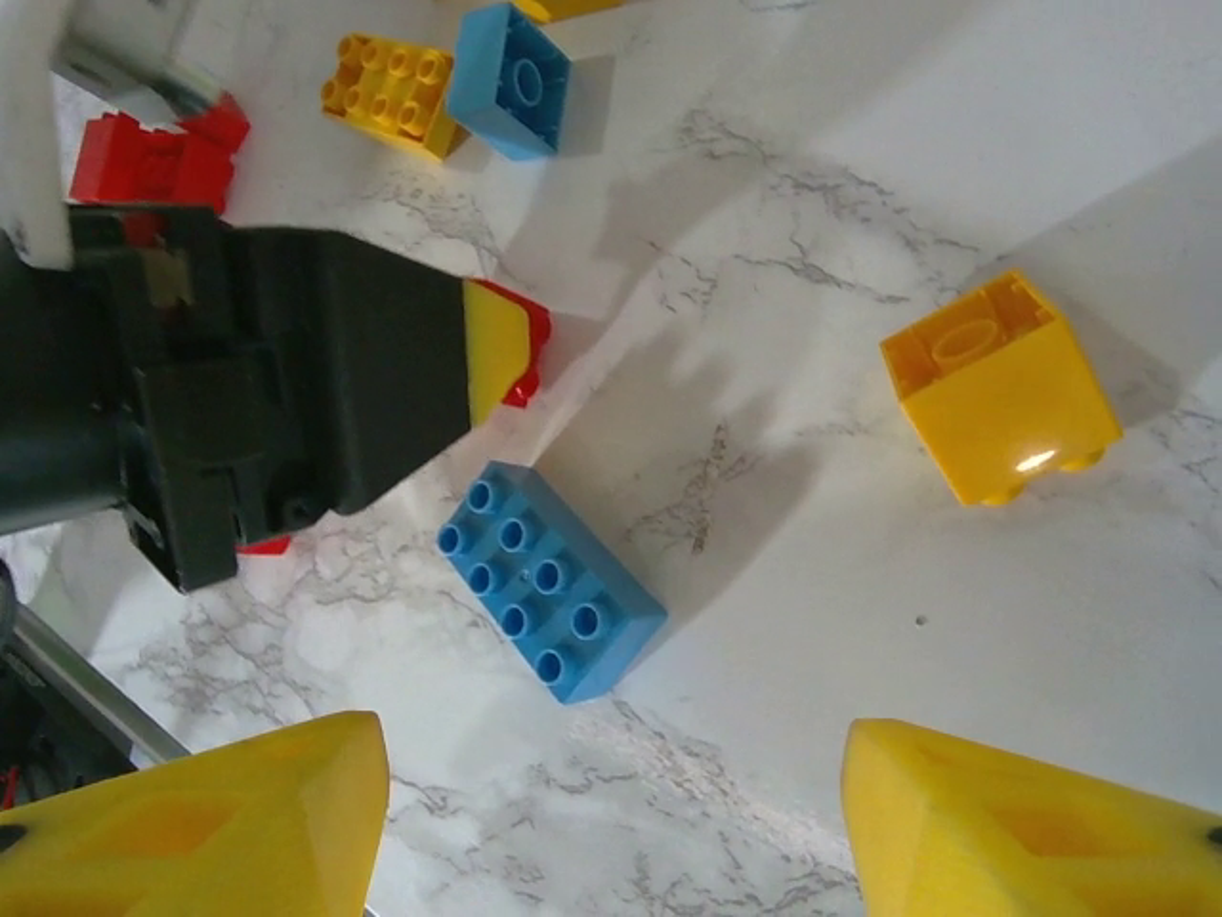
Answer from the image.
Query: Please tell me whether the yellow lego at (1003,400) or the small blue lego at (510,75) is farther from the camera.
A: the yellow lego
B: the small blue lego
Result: B: the small blue lego
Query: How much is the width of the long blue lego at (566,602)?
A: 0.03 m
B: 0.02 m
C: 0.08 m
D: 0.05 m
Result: A: 0.03 m
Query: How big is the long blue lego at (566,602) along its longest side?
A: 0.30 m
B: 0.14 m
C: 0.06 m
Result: C: 0.06 m
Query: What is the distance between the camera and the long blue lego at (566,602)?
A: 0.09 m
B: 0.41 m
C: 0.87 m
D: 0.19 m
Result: D: 0.19 m
